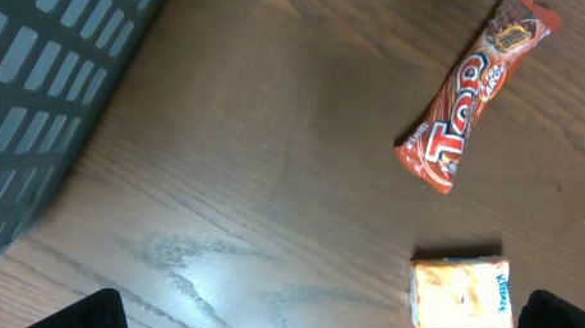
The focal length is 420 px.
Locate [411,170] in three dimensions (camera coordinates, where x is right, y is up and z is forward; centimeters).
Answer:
(9.5, -0.5, 32.2)

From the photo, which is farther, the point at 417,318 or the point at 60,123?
the point at 417,318

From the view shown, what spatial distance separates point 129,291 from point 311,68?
225mm

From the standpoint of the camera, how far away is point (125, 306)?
0.329 metres

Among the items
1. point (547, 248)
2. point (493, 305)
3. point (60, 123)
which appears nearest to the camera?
point (60, 123)

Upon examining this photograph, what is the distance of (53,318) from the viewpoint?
8.1cm

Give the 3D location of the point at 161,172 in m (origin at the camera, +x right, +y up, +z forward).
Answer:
(-0.101, -0.007, 0.331)

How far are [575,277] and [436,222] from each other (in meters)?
0.129

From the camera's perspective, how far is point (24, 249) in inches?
13.00

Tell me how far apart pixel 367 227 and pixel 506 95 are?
0.524ft

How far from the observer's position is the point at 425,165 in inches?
12.21

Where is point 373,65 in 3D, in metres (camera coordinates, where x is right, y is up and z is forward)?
(0.066, 0.079, 0.332)

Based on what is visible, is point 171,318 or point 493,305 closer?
point 493,305

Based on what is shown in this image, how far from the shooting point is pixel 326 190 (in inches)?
13.01

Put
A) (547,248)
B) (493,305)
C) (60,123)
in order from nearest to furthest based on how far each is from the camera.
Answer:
1. (60,123)
2. (493,305)
3. (547,248)

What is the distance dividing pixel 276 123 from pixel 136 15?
12.3cm

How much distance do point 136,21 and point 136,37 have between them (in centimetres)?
1.8

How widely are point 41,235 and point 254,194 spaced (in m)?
0.166

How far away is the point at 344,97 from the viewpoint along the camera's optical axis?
33.2 centimetres

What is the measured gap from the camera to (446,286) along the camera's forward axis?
11.79 inches

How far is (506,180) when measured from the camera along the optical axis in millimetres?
330

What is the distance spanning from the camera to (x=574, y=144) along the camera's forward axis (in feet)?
1.084
